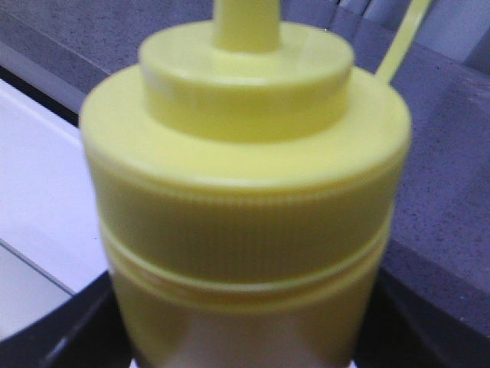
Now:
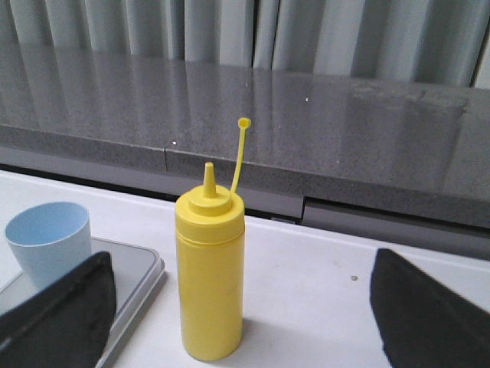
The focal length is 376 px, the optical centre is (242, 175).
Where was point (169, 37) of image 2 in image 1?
out of view
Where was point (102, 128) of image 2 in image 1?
[92, 31]
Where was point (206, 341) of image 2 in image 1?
out of view
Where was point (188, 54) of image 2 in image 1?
out of view
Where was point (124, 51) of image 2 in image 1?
out of view
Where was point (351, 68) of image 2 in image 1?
[472, 51]
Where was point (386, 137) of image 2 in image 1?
out of view
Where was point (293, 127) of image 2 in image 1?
hidden
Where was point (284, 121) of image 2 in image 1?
hidden
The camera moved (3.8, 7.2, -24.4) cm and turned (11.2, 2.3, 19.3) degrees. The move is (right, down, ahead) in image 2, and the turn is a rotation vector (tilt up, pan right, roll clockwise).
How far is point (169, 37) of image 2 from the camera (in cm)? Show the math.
Same point in image 1: out of view, so can't triangulate
Estimated depth ≈ 116.1 cm
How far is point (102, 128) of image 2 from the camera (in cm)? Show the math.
Same point in image 1: (92, 31)
Lens distortion: small
With the camera's turn undone = (92, 31) rotated by (-11.2, -2.3, -19.3) degrees = (54, 165)
Parallax in x = 54 - 102 = -48 px
Pixels from centre = 54 - 242 = -188 px
Depth = (focal length × move right - pixels from centre × move ahead) / parallax = (376 × 3.8 - (-188) × (-24.4)) / (-48) = (1428.8 - 4587.2) / (-48) = -3158.4 / (-48) = 65.8 cm
